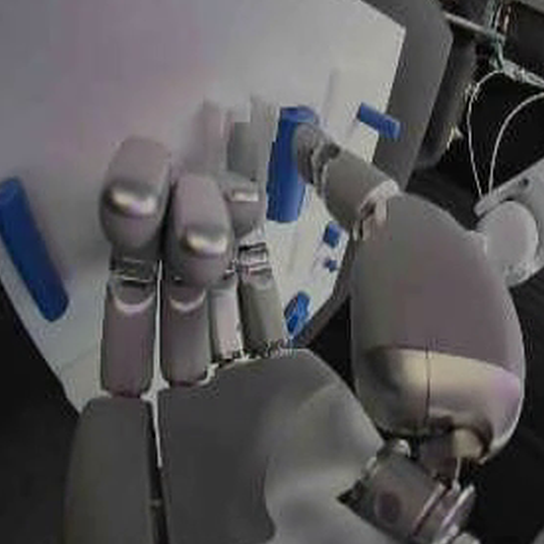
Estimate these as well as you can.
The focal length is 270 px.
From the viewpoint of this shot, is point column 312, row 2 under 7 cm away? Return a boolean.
false
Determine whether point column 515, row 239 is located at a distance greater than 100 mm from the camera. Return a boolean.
true
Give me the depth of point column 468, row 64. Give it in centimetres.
Maybe 98.1 cm.
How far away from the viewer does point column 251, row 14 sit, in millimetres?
About 107 mm from the camera.
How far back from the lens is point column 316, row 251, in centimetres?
Roughly 32.9 cm.
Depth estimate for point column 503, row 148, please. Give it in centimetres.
221.3 cm.
